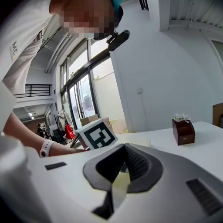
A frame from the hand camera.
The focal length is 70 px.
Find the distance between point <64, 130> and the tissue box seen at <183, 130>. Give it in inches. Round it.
Roughly 131 inches in a straight line.
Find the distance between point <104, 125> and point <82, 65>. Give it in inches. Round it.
Roughly 117 inches in a straight line.
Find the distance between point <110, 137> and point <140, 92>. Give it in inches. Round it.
Roughly 41 inches in a straight line.
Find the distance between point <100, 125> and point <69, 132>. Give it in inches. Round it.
Roughly 115 inches in a straight line.
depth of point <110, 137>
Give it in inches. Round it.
6 inches, roughly.
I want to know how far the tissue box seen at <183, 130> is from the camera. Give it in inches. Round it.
Depth: 9 inches.
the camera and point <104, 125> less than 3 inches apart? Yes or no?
No
